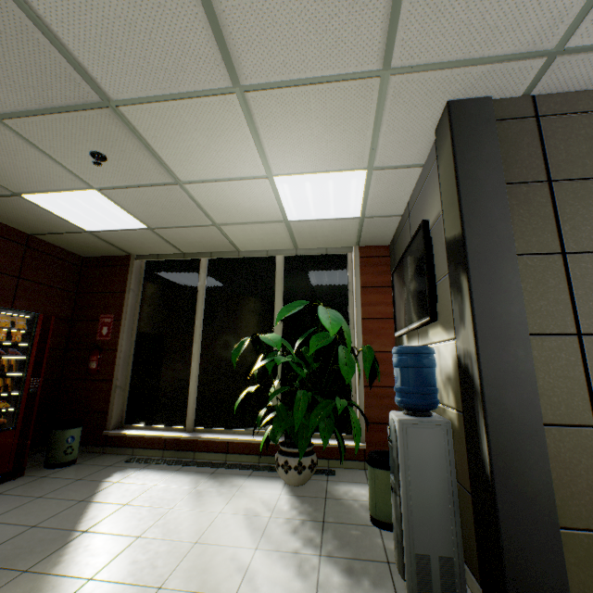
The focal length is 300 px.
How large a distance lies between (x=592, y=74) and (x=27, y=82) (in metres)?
3.80

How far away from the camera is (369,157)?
277 cm

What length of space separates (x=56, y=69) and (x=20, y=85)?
37 cm

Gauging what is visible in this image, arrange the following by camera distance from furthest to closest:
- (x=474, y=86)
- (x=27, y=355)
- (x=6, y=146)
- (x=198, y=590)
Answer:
(x=27, y=355) > (x=6, y=146) > (x=474, y=86) > (x=198, y=590)

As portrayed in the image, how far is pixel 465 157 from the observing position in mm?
2027

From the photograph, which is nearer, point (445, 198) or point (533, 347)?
point (533, 347)

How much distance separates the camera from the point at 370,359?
12.7 ft

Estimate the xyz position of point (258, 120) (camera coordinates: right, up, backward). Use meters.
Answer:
(-0.30, 1.39, -2.35)

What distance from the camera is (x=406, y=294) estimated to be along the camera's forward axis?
3.17 m

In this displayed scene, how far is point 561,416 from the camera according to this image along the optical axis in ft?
5.41

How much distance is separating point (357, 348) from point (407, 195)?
6.74ft

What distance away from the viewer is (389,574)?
2.07m

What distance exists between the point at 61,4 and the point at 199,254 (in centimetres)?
373

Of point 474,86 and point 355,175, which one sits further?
point 355,175

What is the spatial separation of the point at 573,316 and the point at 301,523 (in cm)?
269

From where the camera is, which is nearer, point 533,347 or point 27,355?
point 533,347

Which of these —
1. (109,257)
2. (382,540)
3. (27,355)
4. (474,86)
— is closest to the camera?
(474,86)

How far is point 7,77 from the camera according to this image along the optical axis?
2014mm

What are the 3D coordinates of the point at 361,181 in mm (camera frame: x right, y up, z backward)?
(683, 1206, -3100)

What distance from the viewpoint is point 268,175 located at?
3.05m

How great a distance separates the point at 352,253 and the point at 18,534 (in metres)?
4.86

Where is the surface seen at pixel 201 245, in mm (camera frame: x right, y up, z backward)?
(-1555, 842, -4855)

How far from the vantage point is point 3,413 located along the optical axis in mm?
3535
